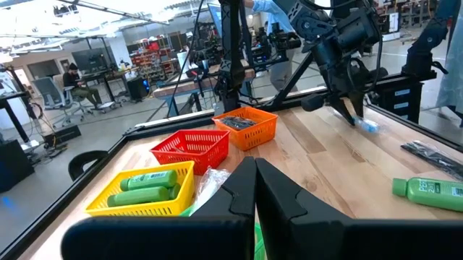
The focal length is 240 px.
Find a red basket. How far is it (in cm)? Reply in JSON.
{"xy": [184, 141], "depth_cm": 58.6}
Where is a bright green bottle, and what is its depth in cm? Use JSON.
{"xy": [155, 194], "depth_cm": 36.1}
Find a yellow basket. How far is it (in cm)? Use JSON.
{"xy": [169, 208], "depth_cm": 33.5}
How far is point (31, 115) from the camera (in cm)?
345.7
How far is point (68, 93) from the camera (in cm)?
405.9
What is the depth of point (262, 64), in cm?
175.9
